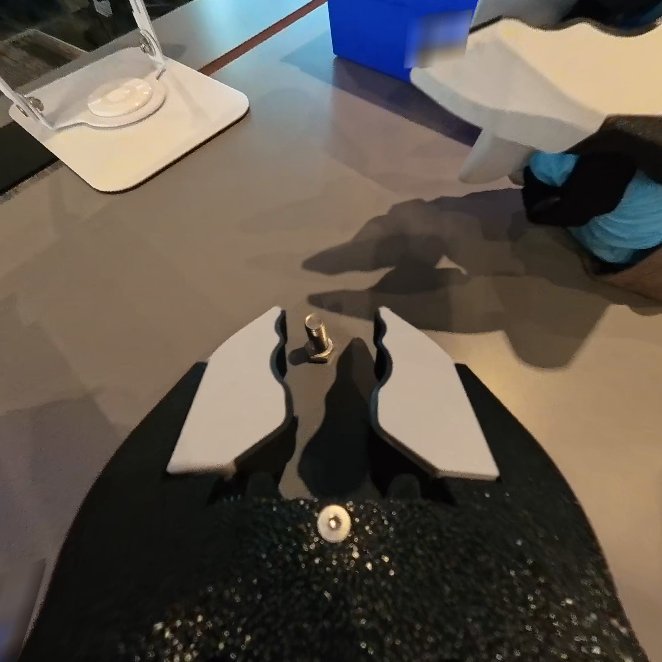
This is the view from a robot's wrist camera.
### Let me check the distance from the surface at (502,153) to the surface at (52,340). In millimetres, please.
266

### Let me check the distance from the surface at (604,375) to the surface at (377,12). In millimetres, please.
342

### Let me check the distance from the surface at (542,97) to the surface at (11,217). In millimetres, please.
355

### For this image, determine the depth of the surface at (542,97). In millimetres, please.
78

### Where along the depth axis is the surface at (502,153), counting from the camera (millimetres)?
109

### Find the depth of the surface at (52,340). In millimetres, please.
177

